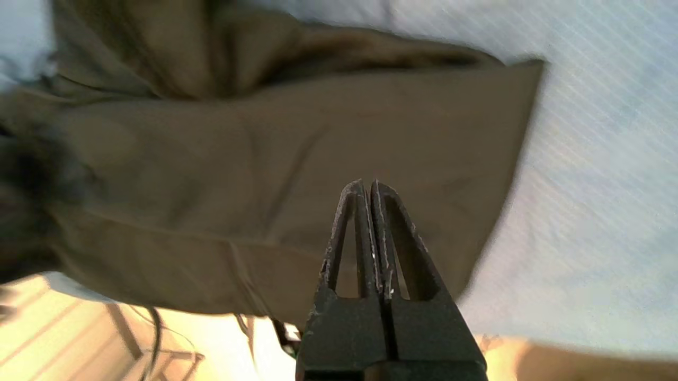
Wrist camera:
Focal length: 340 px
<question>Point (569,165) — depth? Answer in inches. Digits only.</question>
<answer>11.5</answer>
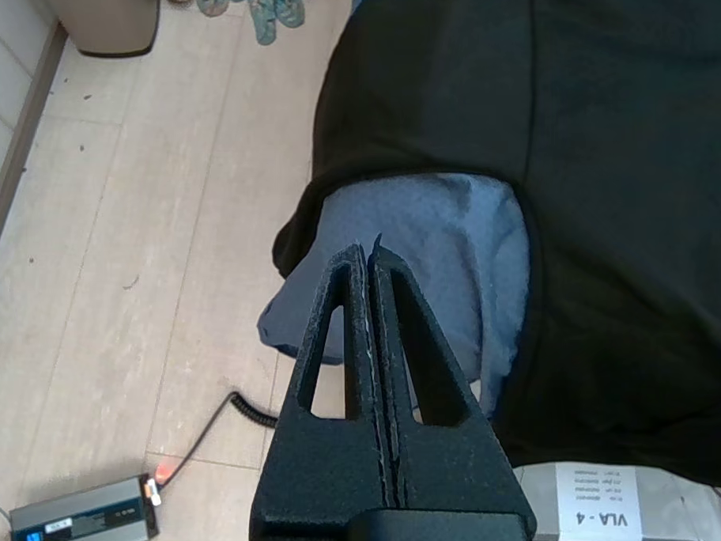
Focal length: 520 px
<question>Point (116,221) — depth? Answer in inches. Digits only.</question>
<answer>39.9</answer>
